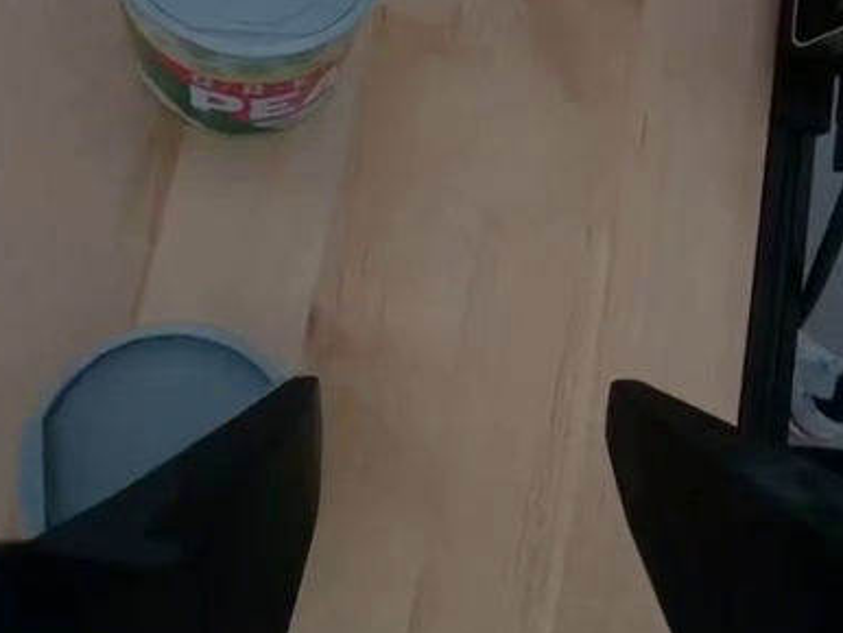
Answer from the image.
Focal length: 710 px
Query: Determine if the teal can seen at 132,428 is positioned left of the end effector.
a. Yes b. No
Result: a
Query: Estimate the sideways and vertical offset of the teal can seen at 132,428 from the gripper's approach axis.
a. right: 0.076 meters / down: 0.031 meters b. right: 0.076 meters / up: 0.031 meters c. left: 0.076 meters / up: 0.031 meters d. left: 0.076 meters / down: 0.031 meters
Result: d
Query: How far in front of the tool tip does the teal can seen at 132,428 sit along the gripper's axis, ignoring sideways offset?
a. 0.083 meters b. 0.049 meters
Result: b
